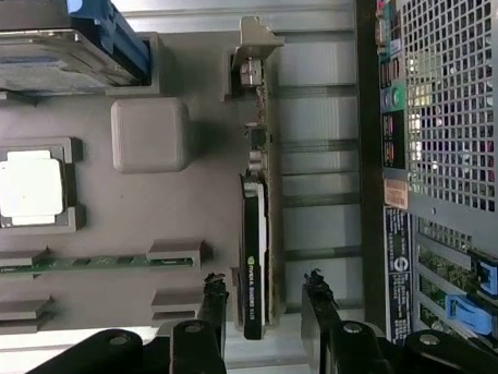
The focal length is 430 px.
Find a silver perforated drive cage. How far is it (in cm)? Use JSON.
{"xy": [494, 73], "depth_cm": 17.0}
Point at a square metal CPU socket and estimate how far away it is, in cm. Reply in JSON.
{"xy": [36, 195], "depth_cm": 28.6}
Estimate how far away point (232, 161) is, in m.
0.31
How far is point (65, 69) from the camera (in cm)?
21.1
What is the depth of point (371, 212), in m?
0.30
